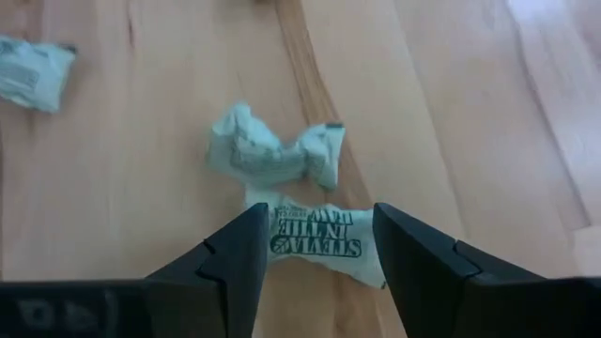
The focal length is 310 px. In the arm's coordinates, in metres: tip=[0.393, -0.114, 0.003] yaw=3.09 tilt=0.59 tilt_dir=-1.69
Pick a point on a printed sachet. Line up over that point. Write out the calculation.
Printed sachet: pixel (315, 240)
Where the gripper would land: (326, 220)
Offset right in the picture ~ -0.005 m
Offset up in the picture ~ -0.007 m
Picture right, in the arm's axes = (cos(yaw), sin(yaw)) = (cos(3.09), sin(3.09)) = (-0.999, 0.052)
Picture up, in the arm's axes = (-sin(yaw), cos(yaw)) = (-0.052, -0.999)
Move = offset right * picture right + offset up * picture up = -0.005 * (-0.999, 0.052) + (-0.007) * (-0.052, -0.999) = (0.005, 0.007) m
Target = tip + move = (0.393, -0.114) + (0.005, 0.007) = (0.398, -0.107) m
Distance to move = sqrt(0.005**2 + 0.007**2) = 0.009 m
Lined up already (within 0.02 m)? 0.009 < 0.02, so yes
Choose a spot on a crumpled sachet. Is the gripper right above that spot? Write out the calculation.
Crumpled sachet: pixel (272, 149)
Where the gripper would land: (326, 220)
Offset right in the picture ~ -0.020 m
Offset up in the picture ~ 0.025 m
Picture right, in the arm's axes = (cos(yaw), sin(yaw)) = (cos(3.09), sin(3.09)) = (-0.999, 0.052)
Picture up, in the arm's axes = (-sin(yaw), cos(yaw)) = (-0.052, -0.999)
Move = offset right * picture right + offset up * picture up = -0.020 * (-0.999, 0.052) + 0.025 * (-0.052, -0.999) = (0.019, -0.026) m
Target = tip + move = (0.393, -0.114) + (0.019, -0.026) = (0.412, -0.140) m
Distance to move = sqrt(0.019**2 + (-0.026)**2) = 0.032 m
Lined up (within 0.02 m)? 0.032 >= 0.02, so no
